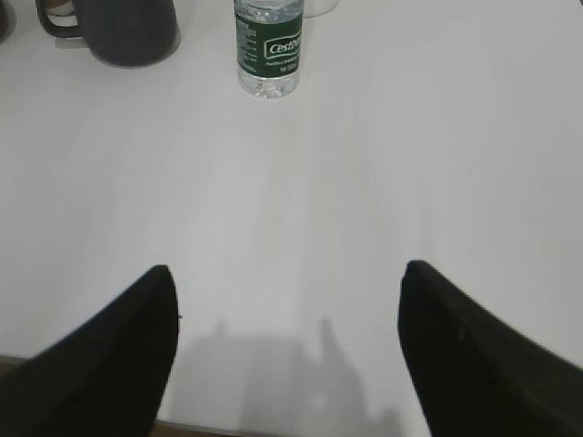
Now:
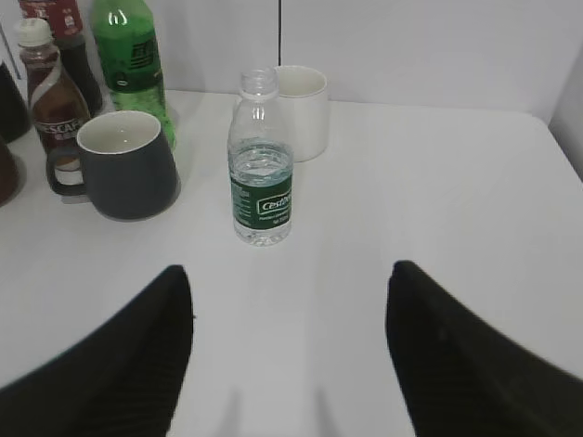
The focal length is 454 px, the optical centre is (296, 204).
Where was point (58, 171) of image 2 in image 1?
[49, 14]
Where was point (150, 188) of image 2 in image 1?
[149, 30]
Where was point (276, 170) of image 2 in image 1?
[286, 3]
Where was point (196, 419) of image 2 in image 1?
[203, 248]
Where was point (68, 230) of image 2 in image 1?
[64, 74]
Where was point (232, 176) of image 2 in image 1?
[237, 11]
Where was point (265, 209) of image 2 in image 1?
[272, 52]
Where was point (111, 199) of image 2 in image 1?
[108, 40]
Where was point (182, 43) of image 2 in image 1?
out of view
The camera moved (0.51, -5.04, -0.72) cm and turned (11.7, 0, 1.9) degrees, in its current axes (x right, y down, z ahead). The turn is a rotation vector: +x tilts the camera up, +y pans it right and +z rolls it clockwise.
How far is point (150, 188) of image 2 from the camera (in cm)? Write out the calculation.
Same point in image 1: (149, 30)
Lens distortion: small
Without the rotation = (149, 30) rotated by (-11.7, 0, -1.9) degrees = (153, 134)
Parallax in y = 134 − 188 = -54 px
Pixels from centre = 134 − 204 = -70 px
Depth = (focal length × move down − pixels from centre × move ahead) ÷ parallax = (454 × (-5.04) − (-70) × (-0.72)) ÷ (-54) = (-2288.16 − 50.4) ÷ (-54) = -2338.56 ÷ (-54) = 43.3 cm
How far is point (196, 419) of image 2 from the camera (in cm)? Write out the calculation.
Same point in image 1: (203, 248)
Lens distortion: small
Without the rotation = (203, 248) rotated by (-11.7, 0, -1.9) degrees = (202, 348)
Parallax in y = 348 − 419 = -71 px
Pixels from centre = 348 − 204 = 144 px
Depth = (focal length × move down − pixels from centre × move ahead) ÷ parallax = (454 × (-5.04) − 144 × (-0.72)) ÷ (-71) = (-2288.16 − (-103.68)) ÷ (-71) = -2184.48 ÷ (-71) = 30.8 cm
